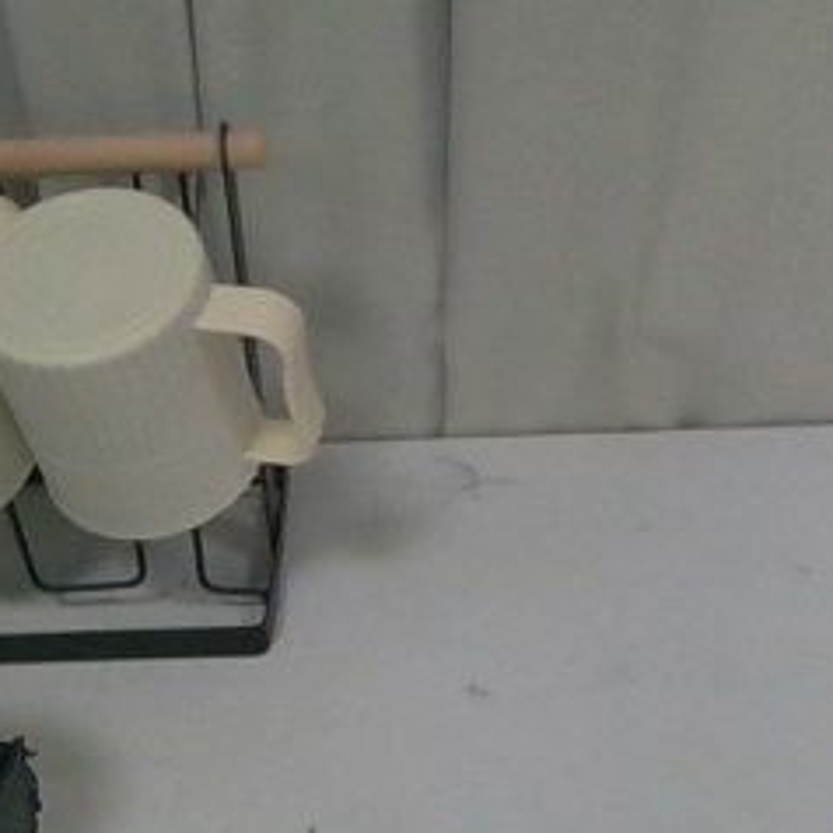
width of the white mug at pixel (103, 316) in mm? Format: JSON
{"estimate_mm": 89}
